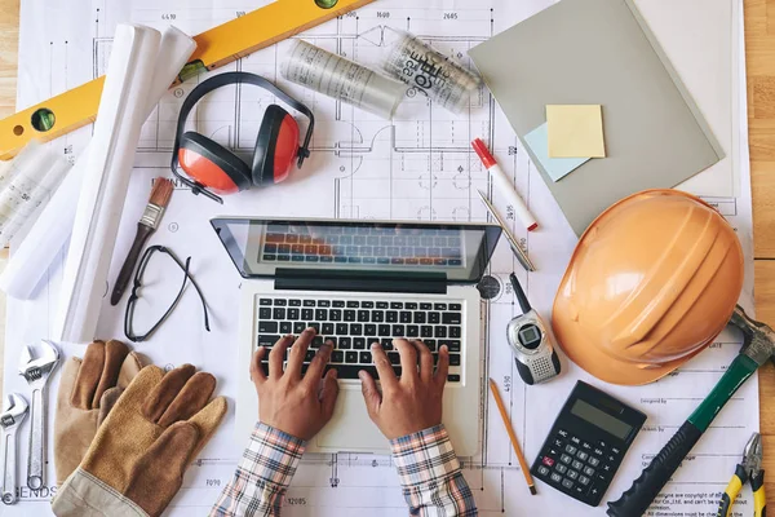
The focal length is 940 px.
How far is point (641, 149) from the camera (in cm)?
128.4
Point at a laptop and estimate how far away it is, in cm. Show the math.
Pixel: (363, 308)
Edges: (213, 228), (479, 341)
Apparent size = √((479 - 213)² + (341 - 228)²) = 289 px
True size ≈ 38.7 cm
Depth = focal length · true size / apparent size = 940 · 38.7 / 289 = 125.9 cm
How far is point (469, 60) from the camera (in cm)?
131.4
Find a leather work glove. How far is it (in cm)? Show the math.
Pixel: (88, 400)
Edges: (57, 484), (116, 341)
Apparent size = √((116 - 57)² + (484 - 341)²) = 155 px
True size ≈ 20.8 cm
Depth = focal length · true size / apparent size = 940 · 20.8 / 155 = 126.1 cm
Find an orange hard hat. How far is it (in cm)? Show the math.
Pixel: (647, 286)
Edges: (580, 366), (714, 211)
Apparent size = √((714 - 580)² + (366 - 211)²) = 205 px
True size ≈ 25.0 cm
Depth = focal length · true size / apparent size = 940 · 25.0 / 205 = 114.6 cm
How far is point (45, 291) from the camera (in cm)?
129.4
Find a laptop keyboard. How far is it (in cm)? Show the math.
Pixel: (362, 328)
Edges: (258, 323), (460, 336)
Apparent size = √((460 - 258)² + (336 - 323)²) = 202 px
True size ≈ 27.1 cm
Depth = focal length · true size / apparent size = 940 · 27.1 / 202 = 126.1 cm
